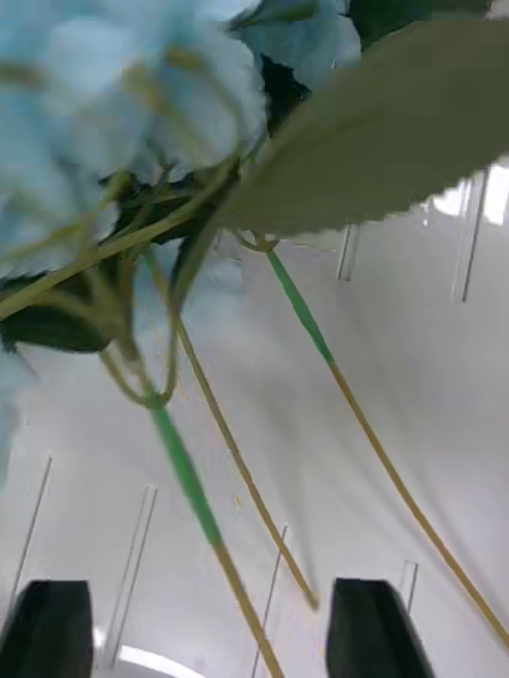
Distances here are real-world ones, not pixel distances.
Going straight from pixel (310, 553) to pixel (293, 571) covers 0.4 inches.
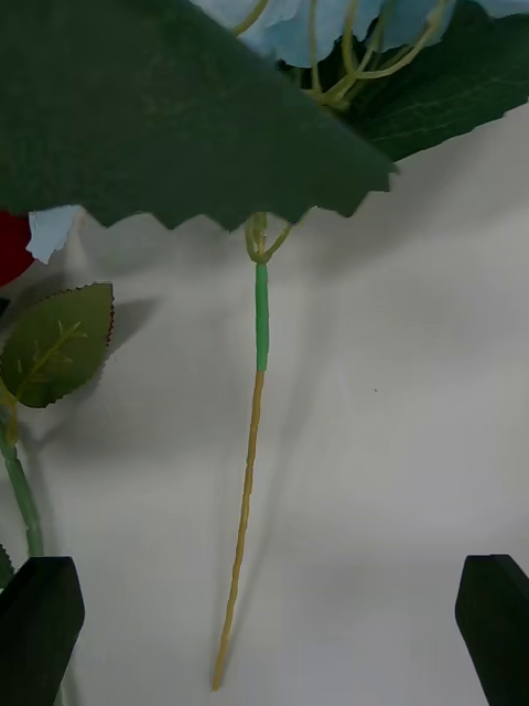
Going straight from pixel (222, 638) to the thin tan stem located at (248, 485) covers 2.8 inches.
